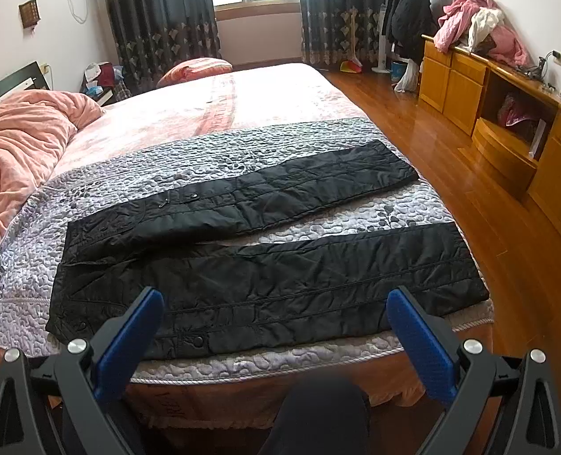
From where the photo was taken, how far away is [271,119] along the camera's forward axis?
973 millimetres

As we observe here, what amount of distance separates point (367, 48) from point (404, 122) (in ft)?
5.559

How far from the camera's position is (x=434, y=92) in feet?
6.349

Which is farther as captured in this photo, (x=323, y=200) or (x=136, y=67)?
(x=136, y=67)

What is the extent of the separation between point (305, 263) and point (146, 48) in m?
3.396

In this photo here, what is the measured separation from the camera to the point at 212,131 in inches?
37.24

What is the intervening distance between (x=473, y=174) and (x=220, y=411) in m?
1.923

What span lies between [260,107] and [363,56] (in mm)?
2829

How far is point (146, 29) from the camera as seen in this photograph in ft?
7.535

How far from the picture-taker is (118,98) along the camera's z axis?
2091mm

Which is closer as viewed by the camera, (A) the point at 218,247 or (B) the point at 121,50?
(A) the point at 218,247

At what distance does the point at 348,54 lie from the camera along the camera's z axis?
2.930 metres

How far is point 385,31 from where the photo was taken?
6.741 ft

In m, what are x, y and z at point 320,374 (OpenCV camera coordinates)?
(0.064, 0.235, 0.387)

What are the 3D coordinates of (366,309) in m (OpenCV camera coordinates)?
(0.150, 0.145, 0.447)

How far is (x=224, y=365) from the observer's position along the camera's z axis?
393 mm

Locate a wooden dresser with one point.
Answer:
(540,136)
